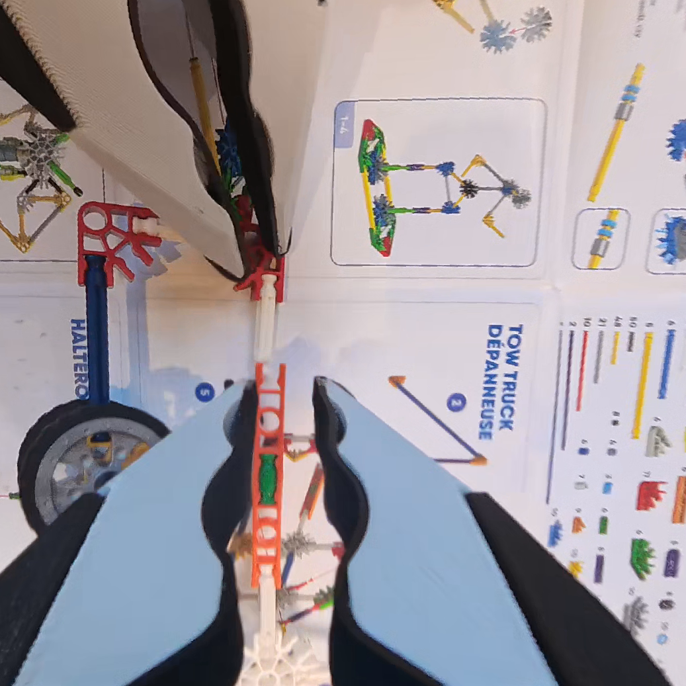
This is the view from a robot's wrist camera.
Question: I need to know which is nearer the camera, the spot at pixel x=92, y=466 or the long orange connector near x=269, y=444.
Answer: The spot at pixel x=92, y=466

Question: checking depth order, the spot at pixel x=421, y=507 or the short white rod near x=265, y=331 nearer the camera?
Answer: The spot at pixel x=421, y=507

Question: How far from the camera would you say the white snowflake connector near x=270, y=677 is (inches)?
Answer: 6.7 inches

Question: For this image, determine the depth of the spot at pixel x=571, y=75. (Unit: inches)
Answer: 7.7 inches

Question: Say the depth of the spot at pixel x=75, y=319. (Unit: inches)
Answer: 7.0 inches

Question: Depth reading at the spot at pixel x=299, y=616 (inches)?
Answer: 7.2 inches

